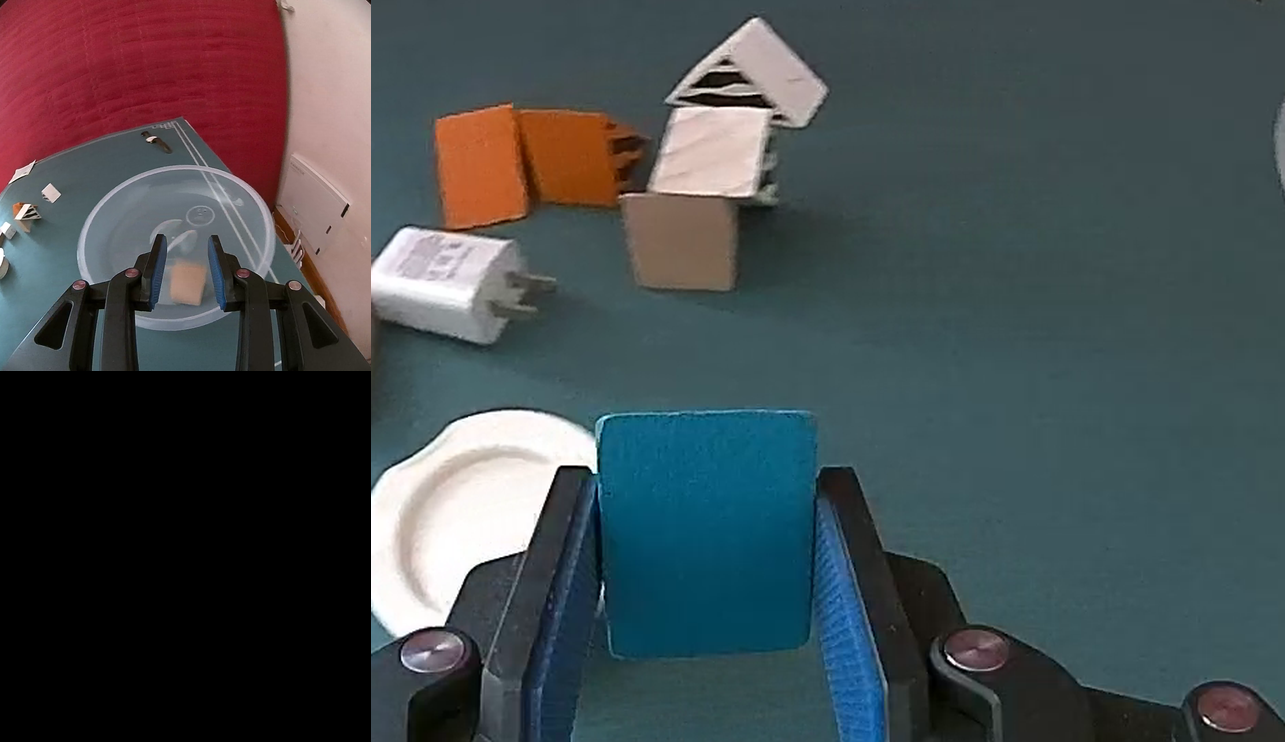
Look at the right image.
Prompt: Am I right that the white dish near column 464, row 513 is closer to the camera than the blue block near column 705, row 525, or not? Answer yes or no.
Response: No

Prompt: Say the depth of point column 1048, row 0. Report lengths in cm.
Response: 37.3 centimeters

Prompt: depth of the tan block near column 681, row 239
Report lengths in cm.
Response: 23.6 centimeters

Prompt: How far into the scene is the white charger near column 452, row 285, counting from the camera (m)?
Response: 0.222 meters

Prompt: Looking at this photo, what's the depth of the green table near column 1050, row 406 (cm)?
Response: 22.5 centimeters

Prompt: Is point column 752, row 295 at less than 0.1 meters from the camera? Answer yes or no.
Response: No

